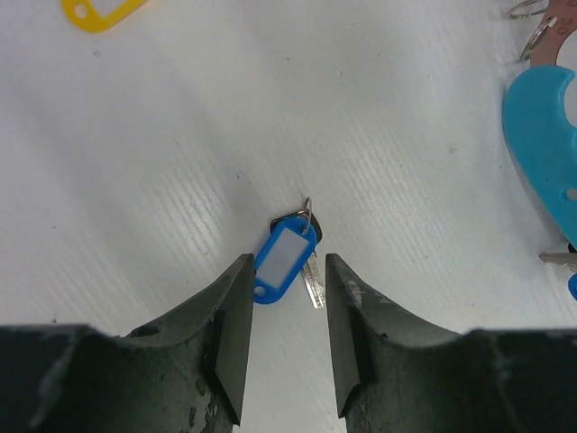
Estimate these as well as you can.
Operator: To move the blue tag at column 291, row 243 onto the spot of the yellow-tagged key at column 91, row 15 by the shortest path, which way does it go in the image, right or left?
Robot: left
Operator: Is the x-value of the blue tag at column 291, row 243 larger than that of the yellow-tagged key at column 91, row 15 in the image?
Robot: yes
